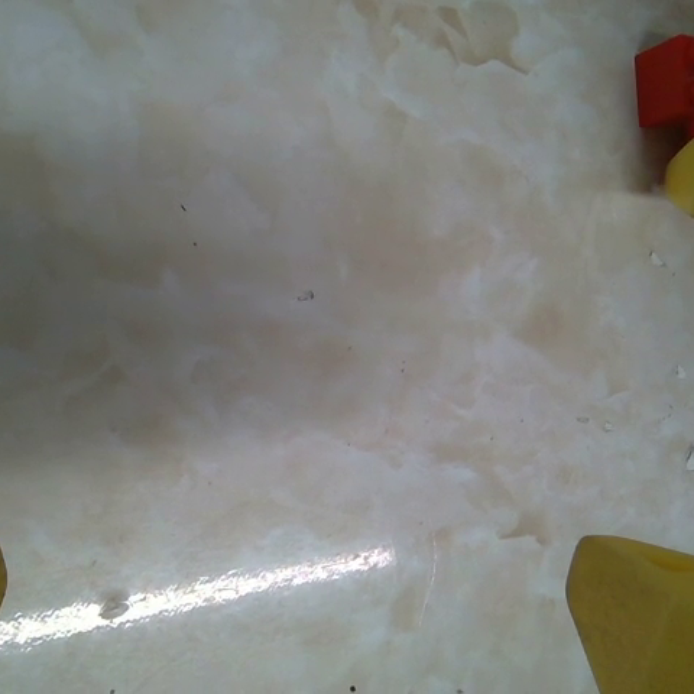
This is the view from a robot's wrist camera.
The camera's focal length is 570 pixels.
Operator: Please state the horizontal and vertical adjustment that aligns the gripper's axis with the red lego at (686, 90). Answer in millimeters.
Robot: Right: 167 mm / up: 67 mm
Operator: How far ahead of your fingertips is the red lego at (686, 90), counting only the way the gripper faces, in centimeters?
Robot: About 19.2 cm
